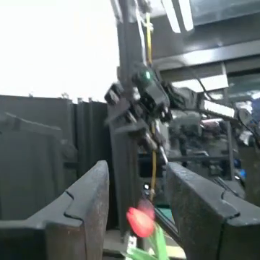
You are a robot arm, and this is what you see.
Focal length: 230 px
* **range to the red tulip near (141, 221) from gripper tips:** 27 cm
